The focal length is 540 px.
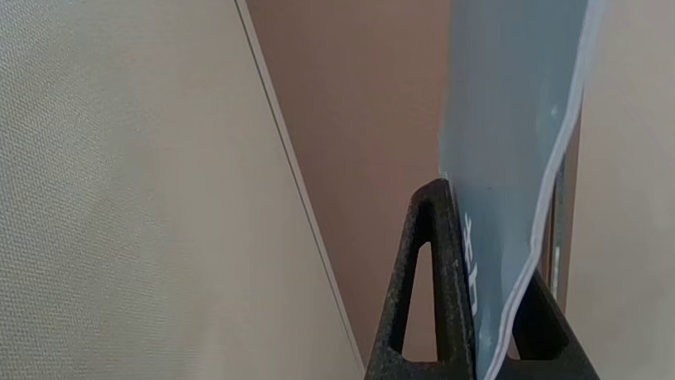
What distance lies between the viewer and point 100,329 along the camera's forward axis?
24.7 cm

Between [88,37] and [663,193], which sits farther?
[663,193]

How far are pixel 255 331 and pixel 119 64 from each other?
0.707ft

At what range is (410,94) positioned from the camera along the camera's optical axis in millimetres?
610

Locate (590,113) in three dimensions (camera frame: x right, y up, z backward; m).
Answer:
(0.256, 0.078, -0.527)

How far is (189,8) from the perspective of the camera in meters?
0.379

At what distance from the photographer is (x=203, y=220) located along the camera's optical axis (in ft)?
1.164

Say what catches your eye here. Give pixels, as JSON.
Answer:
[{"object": "sign", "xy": [516, 79]}]

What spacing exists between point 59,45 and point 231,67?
195 millimetres

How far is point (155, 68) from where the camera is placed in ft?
1.057

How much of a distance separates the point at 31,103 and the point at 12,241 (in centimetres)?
5.5

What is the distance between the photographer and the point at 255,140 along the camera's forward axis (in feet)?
1.541

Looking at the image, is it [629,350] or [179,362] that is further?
[629,350]

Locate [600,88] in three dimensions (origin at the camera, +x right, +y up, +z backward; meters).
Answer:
(0.257, 0.100, -0.509)

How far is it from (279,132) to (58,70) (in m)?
0.300

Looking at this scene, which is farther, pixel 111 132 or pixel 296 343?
pixel 296 343

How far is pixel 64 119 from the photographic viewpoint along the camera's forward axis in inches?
9.60

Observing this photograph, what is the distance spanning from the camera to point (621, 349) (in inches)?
29.42
